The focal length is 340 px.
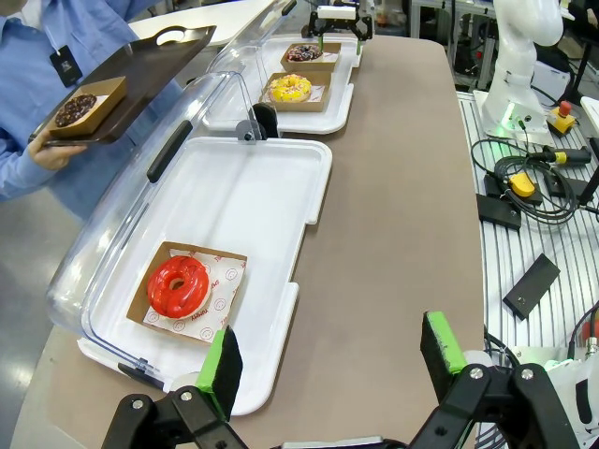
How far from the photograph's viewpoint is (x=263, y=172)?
1.917 feet

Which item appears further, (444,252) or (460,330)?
(444,252)

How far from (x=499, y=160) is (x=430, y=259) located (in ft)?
1.572

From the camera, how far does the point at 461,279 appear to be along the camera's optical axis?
0.432 m

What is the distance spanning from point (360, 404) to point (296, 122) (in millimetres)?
518

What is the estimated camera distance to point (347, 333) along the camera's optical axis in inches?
16.09

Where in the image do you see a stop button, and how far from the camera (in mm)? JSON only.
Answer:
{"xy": [562, 117], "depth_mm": 758}

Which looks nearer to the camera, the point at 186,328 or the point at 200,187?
the point at 186,328

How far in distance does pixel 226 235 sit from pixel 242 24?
1085 mm

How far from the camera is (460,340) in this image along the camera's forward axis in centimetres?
38.3

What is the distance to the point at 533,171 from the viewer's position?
28.09 inches

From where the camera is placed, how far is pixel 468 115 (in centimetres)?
87.2

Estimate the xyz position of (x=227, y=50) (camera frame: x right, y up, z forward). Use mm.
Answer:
(-127, 320, 541)

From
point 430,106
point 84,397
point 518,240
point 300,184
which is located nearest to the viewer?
point 84,397

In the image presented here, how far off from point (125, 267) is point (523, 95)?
3.286ft

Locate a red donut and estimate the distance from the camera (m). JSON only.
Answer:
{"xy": [177, 286], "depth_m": 0.442}

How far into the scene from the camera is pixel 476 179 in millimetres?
719

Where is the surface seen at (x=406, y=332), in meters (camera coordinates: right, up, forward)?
(0.136, -0.131, 0.400)

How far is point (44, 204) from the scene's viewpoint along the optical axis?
6.496 feet
